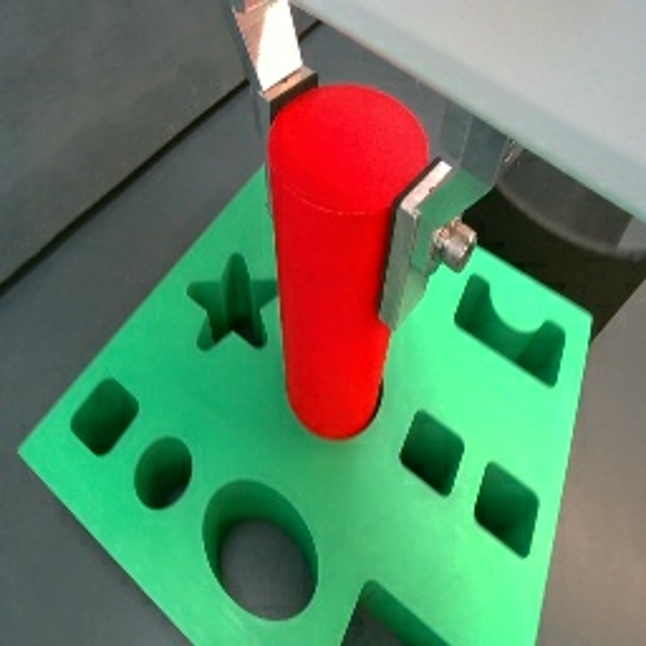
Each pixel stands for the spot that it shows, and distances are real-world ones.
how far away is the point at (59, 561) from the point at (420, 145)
Around 23.6 centimeters

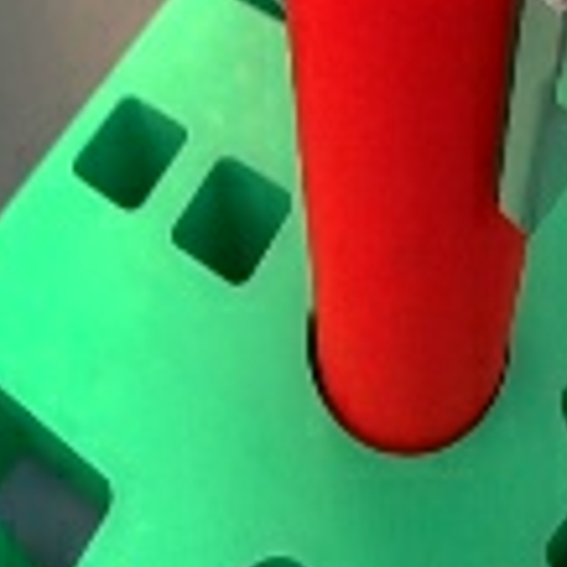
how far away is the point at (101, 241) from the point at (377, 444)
Around 9.1 centimeters

